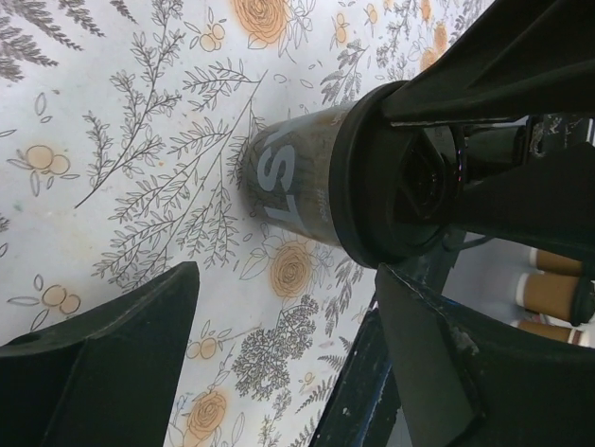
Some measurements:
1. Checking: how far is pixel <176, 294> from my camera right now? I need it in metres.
I'd say 0.121 meters.
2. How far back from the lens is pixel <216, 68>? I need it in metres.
0.209 meters, roughly.
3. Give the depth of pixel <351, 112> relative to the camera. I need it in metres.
The camera is 0.157 meters from pixel <351, 112>.
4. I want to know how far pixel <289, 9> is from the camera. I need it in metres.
The depth is 0.243 meters.
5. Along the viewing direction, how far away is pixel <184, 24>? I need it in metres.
Maybe 0.193 meters.
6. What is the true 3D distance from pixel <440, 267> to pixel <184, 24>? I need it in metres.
My estimate is 0.369 meters.
